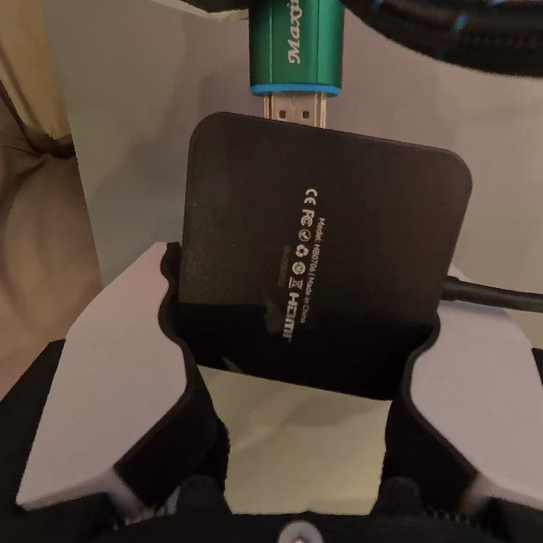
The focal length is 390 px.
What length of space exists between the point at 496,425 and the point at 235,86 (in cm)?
17.6

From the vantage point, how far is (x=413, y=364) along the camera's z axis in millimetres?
78

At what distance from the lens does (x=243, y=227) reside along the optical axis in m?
0.087

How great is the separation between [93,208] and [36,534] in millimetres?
178

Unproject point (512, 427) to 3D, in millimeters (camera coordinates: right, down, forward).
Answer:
(43, 28, 65)

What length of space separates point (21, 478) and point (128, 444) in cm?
1.5

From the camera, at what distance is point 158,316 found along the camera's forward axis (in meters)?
0.095

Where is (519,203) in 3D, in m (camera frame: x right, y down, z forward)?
(0.109, -0.029, 0.161)

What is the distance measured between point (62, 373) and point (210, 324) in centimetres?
3.1

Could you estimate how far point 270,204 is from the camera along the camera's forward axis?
3.33 inches

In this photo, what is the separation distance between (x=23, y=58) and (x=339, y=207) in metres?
0.280

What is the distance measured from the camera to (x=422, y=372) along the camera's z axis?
0.076m

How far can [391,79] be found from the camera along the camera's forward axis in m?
0.170

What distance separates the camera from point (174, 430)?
0.225 ft

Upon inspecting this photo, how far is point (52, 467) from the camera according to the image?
0.207 feet

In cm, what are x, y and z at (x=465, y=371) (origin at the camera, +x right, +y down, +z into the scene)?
(4.0, 2.1, 7.6)

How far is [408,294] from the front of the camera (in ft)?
0.281
